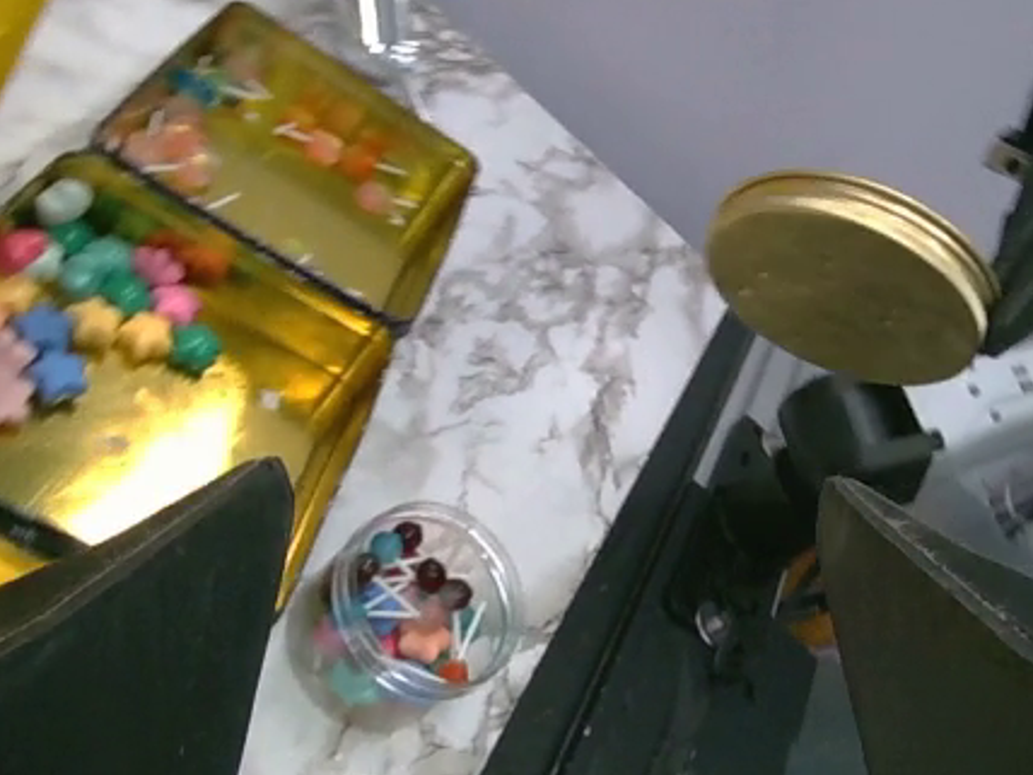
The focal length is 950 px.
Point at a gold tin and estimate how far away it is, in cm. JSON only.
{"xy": [271, 102], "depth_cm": 56.3}
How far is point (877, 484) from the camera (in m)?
0.514
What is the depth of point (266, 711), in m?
0.384
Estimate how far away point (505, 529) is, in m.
0.512
